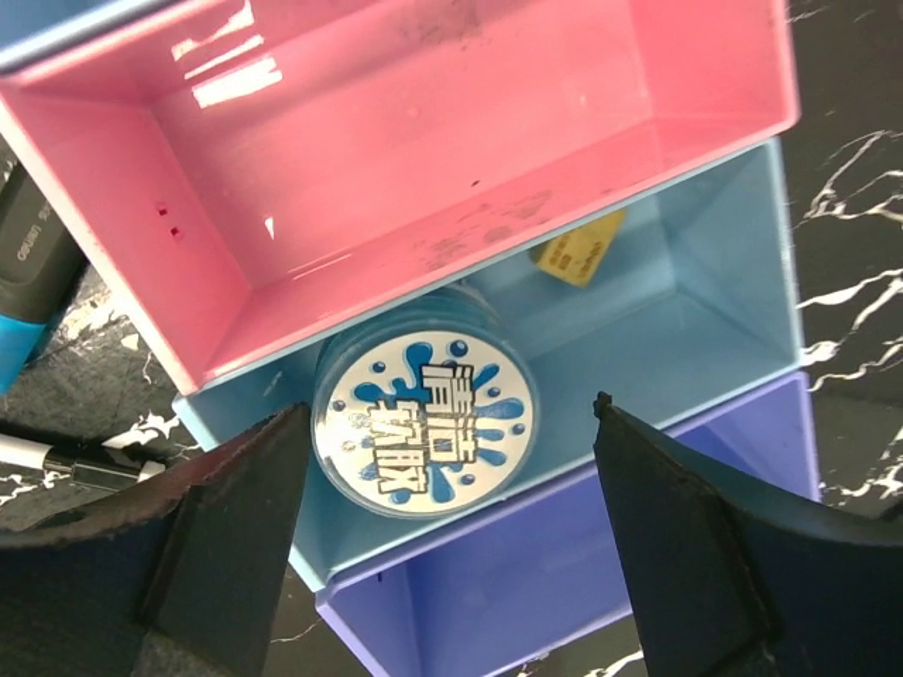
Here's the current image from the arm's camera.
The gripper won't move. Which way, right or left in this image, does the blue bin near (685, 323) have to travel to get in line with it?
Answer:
Left
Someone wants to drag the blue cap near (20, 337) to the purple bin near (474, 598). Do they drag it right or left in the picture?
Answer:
Right
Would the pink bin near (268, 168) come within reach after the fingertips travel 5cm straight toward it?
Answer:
No
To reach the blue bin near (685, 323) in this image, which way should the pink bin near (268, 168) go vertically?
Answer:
Down
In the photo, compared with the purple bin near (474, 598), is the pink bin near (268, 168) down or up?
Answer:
Up
